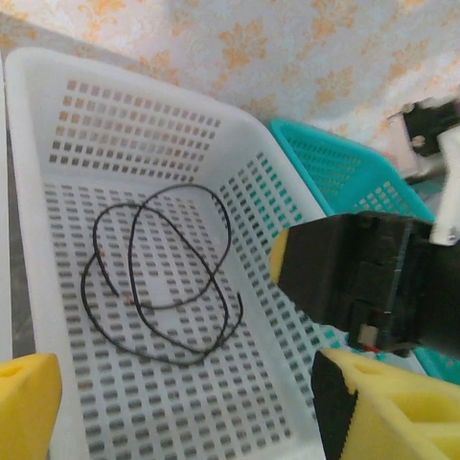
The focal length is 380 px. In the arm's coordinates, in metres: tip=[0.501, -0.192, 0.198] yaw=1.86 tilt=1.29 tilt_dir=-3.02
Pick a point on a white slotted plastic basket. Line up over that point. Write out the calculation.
White slotted plastic basket: pixel (104, 134)
Where the gripper would land: (88, 445)
Error right in the picture ≈ -0.019 m, after correcting for the viewing angle (in raw pixels, the point is right of the landing spot)
Error up in the picture ≈ 0.270 m
Picture right, in the arm's axes = (cos(yaw), sin(yaw)) = (cos(1.86), sin(1.86)) = (-0.285, 0.958)
Picture up, in the arm's axes = (-sin(yaw), cos(yaw)) = (-0.958, -0.285)
Move = error right · picture right + error up · picture up = -0.019 · (-0.285, 0.958) + 0.270 · (-0.958, -0.285) = (-0.253, -0.095) m
New position = tip + move = (0.501, -0.192) + (-0.253, -0.095) = (0.248, -0.287) m
Length of the move = √((-0.253)² + (-0.095)²) = 0.270 m
Already lined up (within 0.02 m)? 0.270 ≥ 0.02, so no
